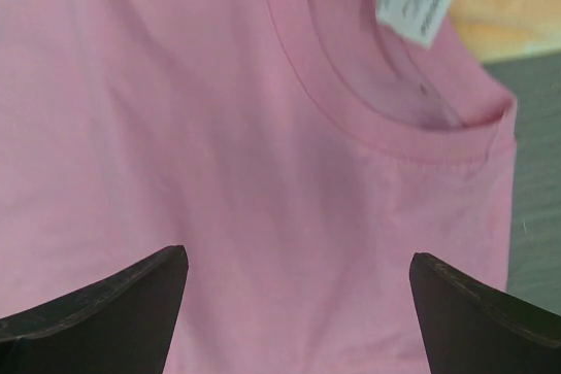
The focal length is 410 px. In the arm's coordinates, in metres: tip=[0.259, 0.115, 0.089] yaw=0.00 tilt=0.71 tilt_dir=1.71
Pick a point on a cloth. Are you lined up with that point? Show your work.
Cloth: pixel (512, 12)
Spot straight below the gripper: (315, 222)
Error right in the image ≈ 0.092 m
Error up in the image ≈ 0.105 m
Image right, in the arm's axes = (cos(yaw), sin(yaw)) = (cos(0.00), sin(0.00)) = (1.000, 0.000)
Image up, in the arm's axes = (-sin(yaw), cos(yaw)) = (0.000, 1.000)
Move = error right × image right + error up × image up = 0.092 × (1.000, 0.000) + 0.105 × (0.000, 1.000) = (0.092, 0.105) m
Target = tip + move = (0.259, 0.115) + (0.092, 0.105) = (0.351, 0.220) m
Distance to move = √(0.092² + 0.105²) = 0.140 m
Lined up (within 0.02 m)? 0.140 ≥ 0.02, so no
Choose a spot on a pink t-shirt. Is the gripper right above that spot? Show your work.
Pink t-shirt: pixel (232, 113)
Spot straight below the gripper: (315, 222)
Error right in the image ≈ -0.044 m
Error up in the image ≈ 0.059 m
Image right, in the arm's axes = (cos(yaw), sin(yaw)) = (cos(0.00), sin(0.00)) = (1.000, 0.000)
Image up, in the arm's axes = (-sin(yaw), cos(yaw)) = (0.000, 1.000)
Move = error right × image right + error up × image up = -0.044 × (1.000, 0.000) + 0.059 × (0.000, 1.000) = (-0.044, 0.059) m
Target = tip + move = (0.259, 0.115) + (-0.044, 0.059) = (0.215, 0.174) m
Distance to move = √((-0.044)² + 0.059²) = 0.074 m
Lined up (within 0.02 m)? 0.074 ≥ 0.02, so no
